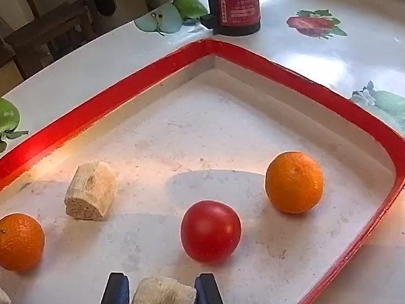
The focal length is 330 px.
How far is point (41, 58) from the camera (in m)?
1.417
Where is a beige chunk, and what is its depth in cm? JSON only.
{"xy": [92, 191], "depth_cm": 19.4}
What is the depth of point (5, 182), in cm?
23.5
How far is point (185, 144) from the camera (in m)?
0.236
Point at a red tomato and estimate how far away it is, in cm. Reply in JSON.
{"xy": [211, 231], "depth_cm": 16.1}
